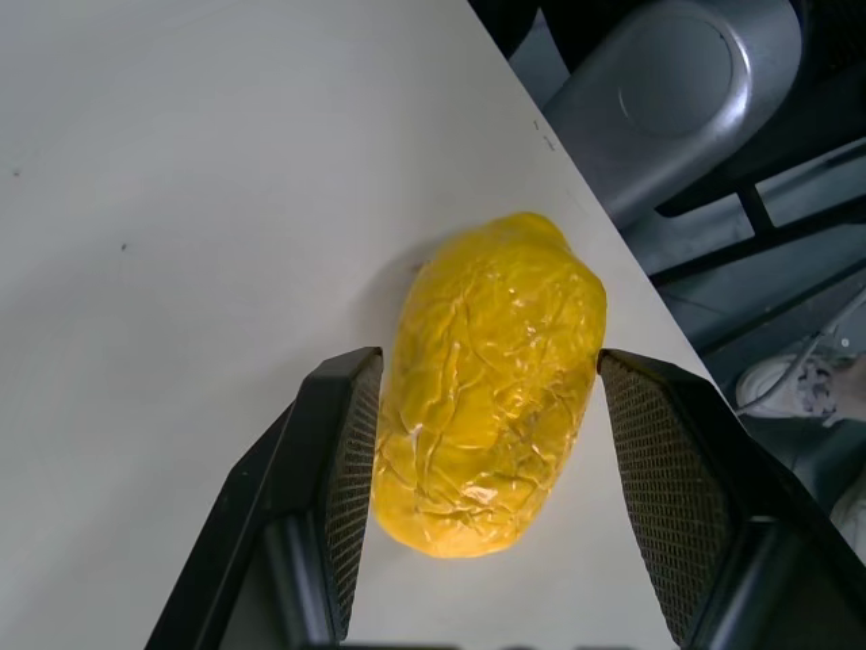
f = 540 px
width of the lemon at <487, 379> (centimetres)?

About 4.1 centimetres

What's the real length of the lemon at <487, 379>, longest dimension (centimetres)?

About 7.3 centimetres

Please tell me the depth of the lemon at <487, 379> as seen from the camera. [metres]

About 0.100 metres

